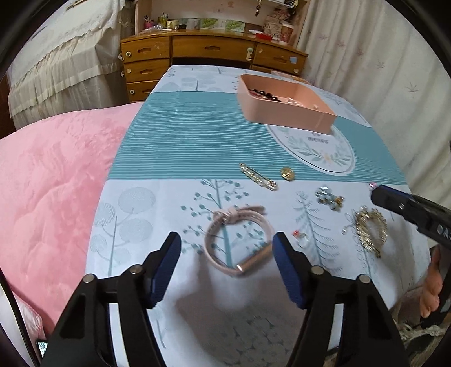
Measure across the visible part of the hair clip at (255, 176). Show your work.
Physical size: about 5.3 cm
Opposite edges: (239, 167), (277, 189)
Size in pixels = sqrt((277 - 239)^2 + (189 - 167)^2) = 44 px
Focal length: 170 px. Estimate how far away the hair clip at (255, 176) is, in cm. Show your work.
Distance = focal length * physical size / size in pixels = 170 * 5.3 / 44 = 20.5 cm
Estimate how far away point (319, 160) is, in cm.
24.5
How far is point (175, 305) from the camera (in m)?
0.122
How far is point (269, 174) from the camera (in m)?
0.214
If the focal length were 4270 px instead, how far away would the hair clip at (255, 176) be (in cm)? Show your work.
Distance = focal length * physical size / size in pixels = 4270 * 5.3 / 44 = 514.3 cm
